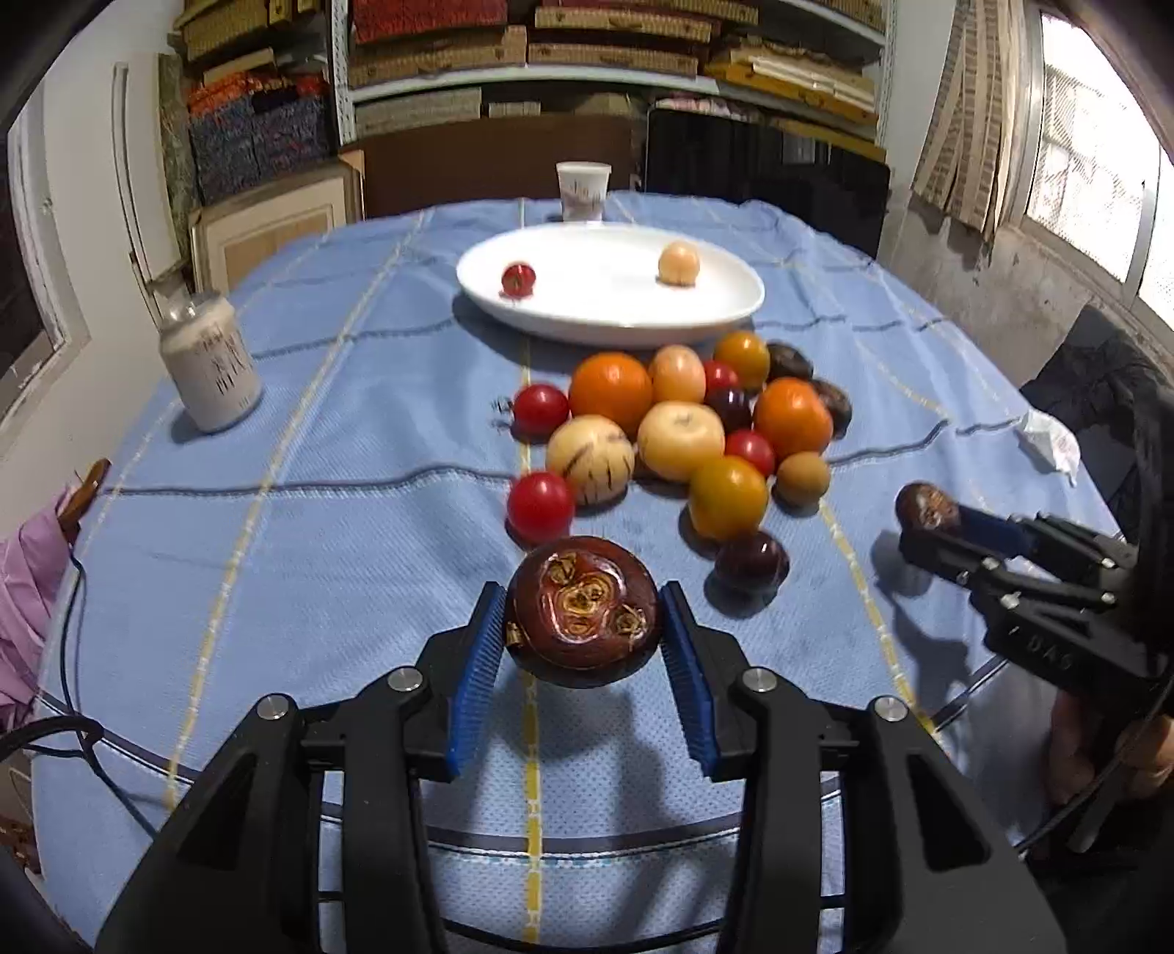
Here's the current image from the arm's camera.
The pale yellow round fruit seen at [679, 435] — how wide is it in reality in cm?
4.2 centimeters

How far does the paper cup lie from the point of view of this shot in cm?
48.3 centimeters

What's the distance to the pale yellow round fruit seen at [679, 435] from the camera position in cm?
20.7 centimeters

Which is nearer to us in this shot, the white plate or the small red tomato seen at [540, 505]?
the small red tomato

